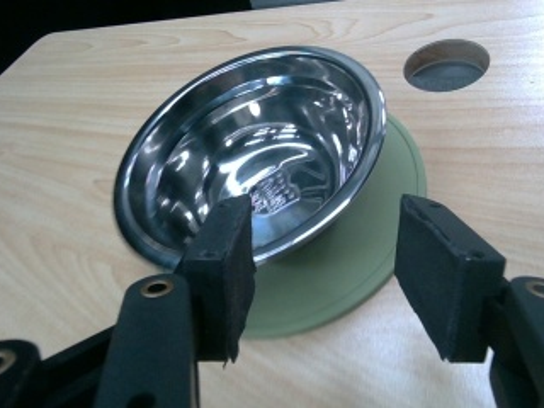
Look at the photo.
How distant is the flat green mat at (359,272) from the spot at pixel (262,356)? Reply in plain English.
Straight-line distance, the spot at pixel (262,356) to the flat green mat at (359,272): 57 mm.
How distant is the spot at pixel (478,70) from the spot at pixel (38,136)? Reply in plain English.
Straight-line distance, the spot at pixel (38,136) to the spot at pixel (478,70): 384 mm.
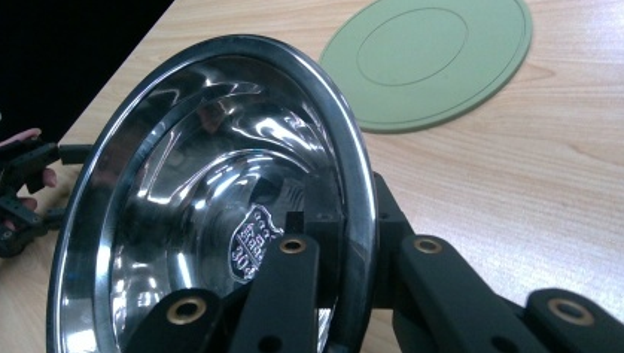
How distant is the bowl at (204,182) from the mat at (432,60)? Reply in plain English.
Straight-line distance, the mat at (432,60) to the bowl at (204,182): 185 mm.
How distant is the spot at pixel (380,57) from the spot at pixel (131,204)? Reply in plain English.
Straight-line distance, the spot at pixel (131,204) to the spot at pixel (380,57): 211 mm.
